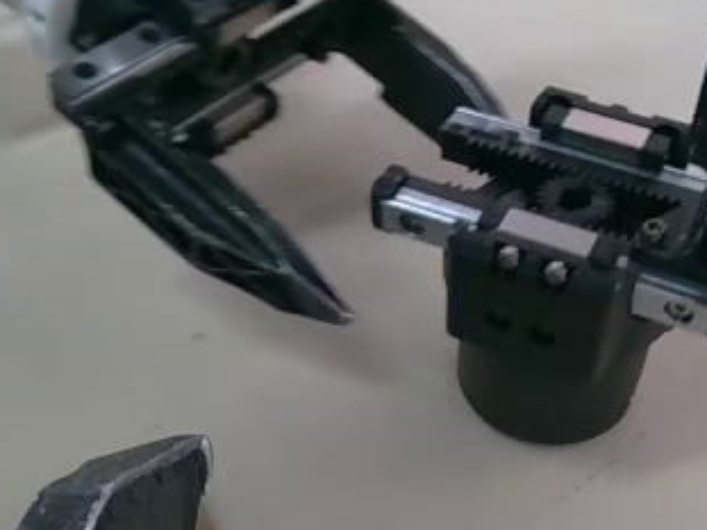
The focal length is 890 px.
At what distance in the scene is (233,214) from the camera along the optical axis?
212mm

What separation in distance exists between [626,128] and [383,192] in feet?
0.18

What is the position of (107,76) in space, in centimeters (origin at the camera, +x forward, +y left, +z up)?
(21.8, 5.6, 4.3)

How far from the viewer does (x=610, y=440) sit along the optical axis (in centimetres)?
21.2

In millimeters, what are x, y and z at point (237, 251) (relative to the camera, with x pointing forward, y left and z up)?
(211, 26, 3)

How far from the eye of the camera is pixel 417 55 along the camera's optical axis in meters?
0.24

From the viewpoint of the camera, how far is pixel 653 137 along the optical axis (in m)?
0.18

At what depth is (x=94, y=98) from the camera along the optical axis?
0.21 m

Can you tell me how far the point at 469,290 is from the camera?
186 millimetres

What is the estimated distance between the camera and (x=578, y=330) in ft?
0.58

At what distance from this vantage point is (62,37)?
0.23 metres

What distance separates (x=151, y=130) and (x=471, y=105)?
7.9cm

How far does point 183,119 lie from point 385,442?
94 millimetres

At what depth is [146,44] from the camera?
0.22m

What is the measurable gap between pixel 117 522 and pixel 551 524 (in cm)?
14.2

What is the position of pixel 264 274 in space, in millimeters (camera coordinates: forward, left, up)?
(210, 20, -2)

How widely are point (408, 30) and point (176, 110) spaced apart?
6.3 cm

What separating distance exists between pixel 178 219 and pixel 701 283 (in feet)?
0.39
